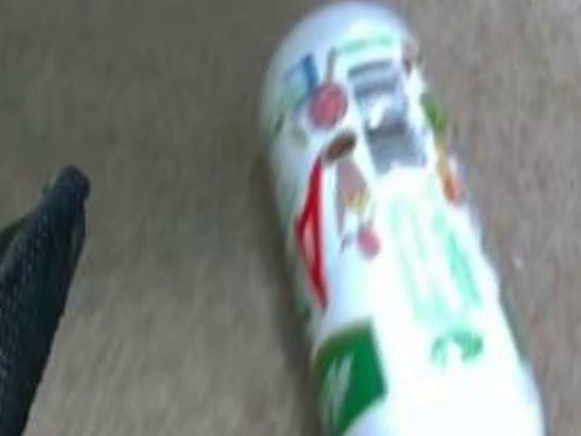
### How far is the point at [14, 151] away from the point at [358, 255], in centimeters?
10.1

### How far is the point at [341, 159] away from the point at [318, 430], in centimeters?
5.5

### How far is the point at [531, 180] away from the point at [86, 313], in centimeters?
15.6

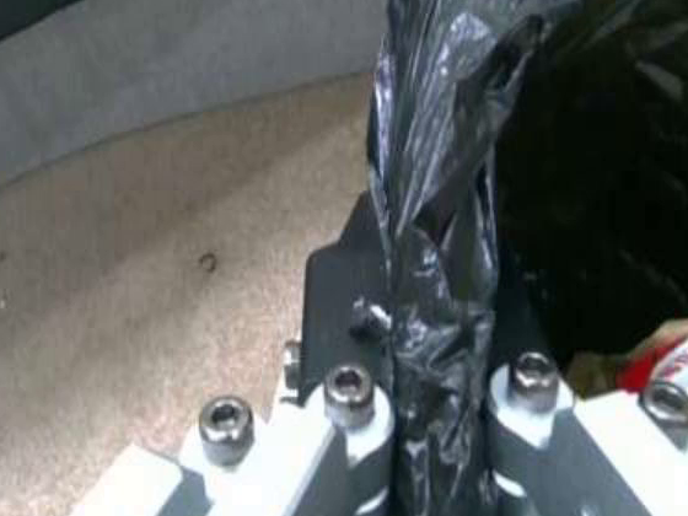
### How far is the point at [23, 193] away from the point at [349, 121], in centimeters?
27.6

### How far is the point at [264, 113] away from the point at [171, 181], in centimeters?
8.9

### How far is the point at [363, 236] away from the point at [472, 231], in centimeters?
2.6

